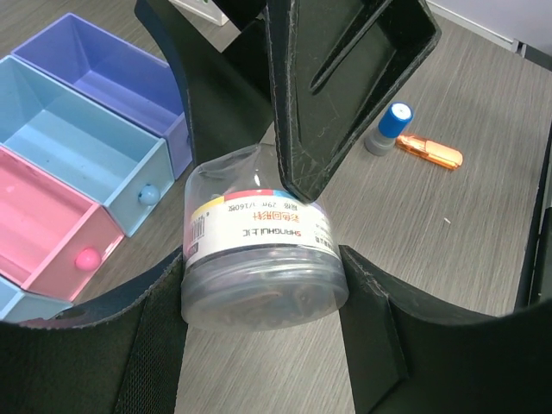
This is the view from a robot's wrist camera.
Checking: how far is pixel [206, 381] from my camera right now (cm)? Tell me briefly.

28.2 cm from the camera.

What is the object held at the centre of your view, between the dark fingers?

It is a clear plastic container with a printed label around it.

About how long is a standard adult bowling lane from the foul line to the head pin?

It is about 18.3 metres, or 60 feet, long.

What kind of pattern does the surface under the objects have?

It has a greyish-brown wood-grain pattern with fine streaks.

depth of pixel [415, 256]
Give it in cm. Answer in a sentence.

I'd say 36.0 cm.

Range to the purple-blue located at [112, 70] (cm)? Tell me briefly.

37.1 cm.

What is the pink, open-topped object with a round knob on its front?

Drawer

